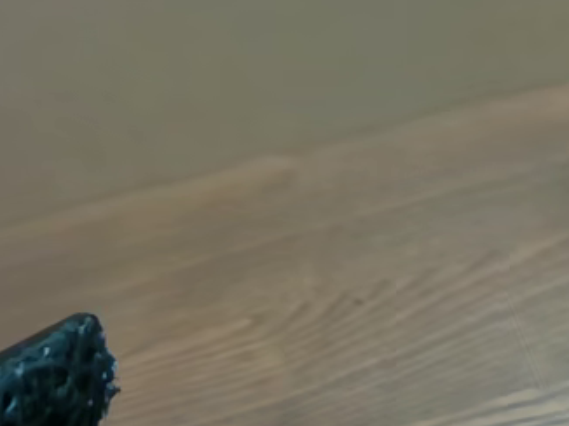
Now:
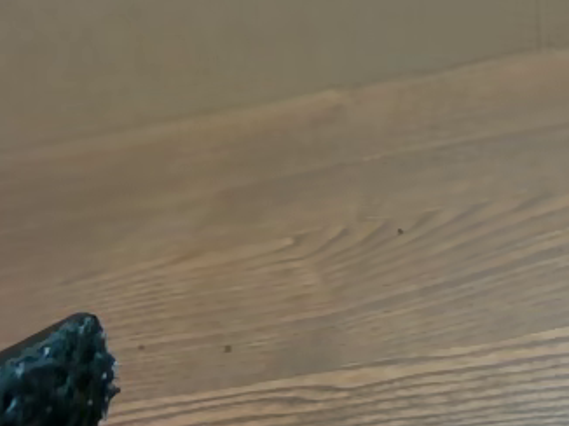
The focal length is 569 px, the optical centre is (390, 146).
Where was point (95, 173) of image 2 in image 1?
[40, 260]
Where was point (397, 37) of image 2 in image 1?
[340, 98]
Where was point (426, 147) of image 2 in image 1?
[376, 211]
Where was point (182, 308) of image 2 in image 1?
[141, 404]
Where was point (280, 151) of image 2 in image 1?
[231, 223]
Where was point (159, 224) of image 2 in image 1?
[112, 312]
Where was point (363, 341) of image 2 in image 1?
[327, 424]
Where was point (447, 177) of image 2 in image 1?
[398, 241]
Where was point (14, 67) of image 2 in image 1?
out of view
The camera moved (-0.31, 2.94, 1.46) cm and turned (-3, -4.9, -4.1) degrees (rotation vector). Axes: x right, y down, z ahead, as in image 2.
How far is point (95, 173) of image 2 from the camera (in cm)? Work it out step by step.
Same point in image 1: (40, 260)
Lens distortion: small
Without the rotation = (40, 260) rotated by (3, 4.9, 4.1) degrees = (101, 203)
Parallax in y = 203 - 173 = 30 px
Pixels from centre = 203 - 146 = 57 px
Depth = (focal length × move down - pixels from centre × move ahead) / parallax = (569 × 2.94 - 57 × 1.46) / 30 = (1672.86 - 83.22) / 30 = 1589.64 / 30 = 53.0 cm
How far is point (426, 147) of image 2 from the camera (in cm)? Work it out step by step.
Same point in image 1: (376, 211)
Lens distortion: small
Without the rotation = (376, 211) rotated by (3, 4.9, 4.1) degrees = (421, 182)
Parallax in y = 182 - 147 = 35 px
Pixels from centre = 182 - 146 = 36 px
Depth = (focal length × move down - pixels from centre × move ahead) / parallax = (569 × 2.94 - 36 × 1.46) / 35 = (1672.86 - 52.56) / 35 = 1620.3 / 35 = 46.3 cm
